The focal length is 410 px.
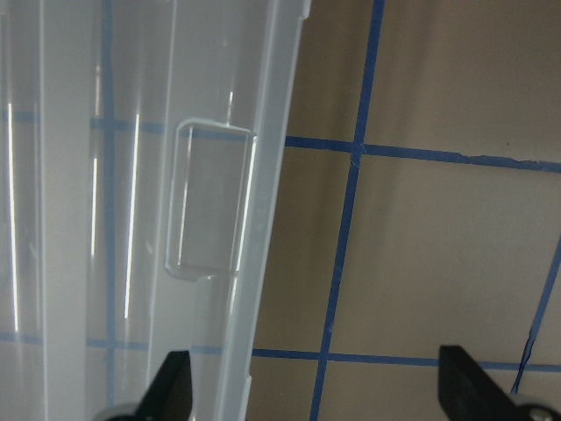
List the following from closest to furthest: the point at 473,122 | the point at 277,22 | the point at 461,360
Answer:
the point at 461,360
the point at 277,22
the point at 473,122

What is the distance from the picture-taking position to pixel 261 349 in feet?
1.506

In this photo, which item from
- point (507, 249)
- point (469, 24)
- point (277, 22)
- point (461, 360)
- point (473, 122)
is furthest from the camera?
point (507, 249)

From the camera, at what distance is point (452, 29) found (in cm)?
37.0

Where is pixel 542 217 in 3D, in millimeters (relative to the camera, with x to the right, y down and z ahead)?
(271, 10, 427)

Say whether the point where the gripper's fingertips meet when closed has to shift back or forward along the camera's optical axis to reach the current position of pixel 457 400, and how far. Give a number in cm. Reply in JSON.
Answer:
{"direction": "back", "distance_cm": 2.9}

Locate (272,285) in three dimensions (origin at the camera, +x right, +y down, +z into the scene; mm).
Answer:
(-15, 84, 436)

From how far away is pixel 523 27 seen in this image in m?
0.372

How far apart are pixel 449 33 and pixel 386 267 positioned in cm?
23.7

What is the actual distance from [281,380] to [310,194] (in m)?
0.226

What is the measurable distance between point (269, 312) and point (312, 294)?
5.2 centimetres

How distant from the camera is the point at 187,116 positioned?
38.1 centimetres

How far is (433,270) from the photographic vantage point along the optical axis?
1.443ft

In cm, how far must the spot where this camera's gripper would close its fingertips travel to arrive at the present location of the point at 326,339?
31.4

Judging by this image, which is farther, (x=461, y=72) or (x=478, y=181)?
(x=478, y=181)

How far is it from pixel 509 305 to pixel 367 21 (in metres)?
0.344

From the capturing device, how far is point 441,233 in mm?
428

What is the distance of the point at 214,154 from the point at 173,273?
0.439ft

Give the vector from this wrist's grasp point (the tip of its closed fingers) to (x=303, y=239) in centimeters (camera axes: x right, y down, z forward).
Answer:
(0.8, -2.6, 26.3)

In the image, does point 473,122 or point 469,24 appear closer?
point 469,24

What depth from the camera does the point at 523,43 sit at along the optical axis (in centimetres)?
37.6

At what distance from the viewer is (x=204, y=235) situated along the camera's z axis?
0.416 meters

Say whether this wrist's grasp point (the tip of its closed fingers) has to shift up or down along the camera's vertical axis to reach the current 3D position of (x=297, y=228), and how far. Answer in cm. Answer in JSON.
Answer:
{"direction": "up", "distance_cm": 3.9}

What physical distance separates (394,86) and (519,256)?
23.3 cm

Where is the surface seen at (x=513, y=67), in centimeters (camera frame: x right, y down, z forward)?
(21.5, -13.2, 38.2)

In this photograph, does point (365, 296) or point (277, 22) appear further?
point (365, 296)

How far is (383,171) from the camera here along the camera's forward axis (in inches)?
15.96
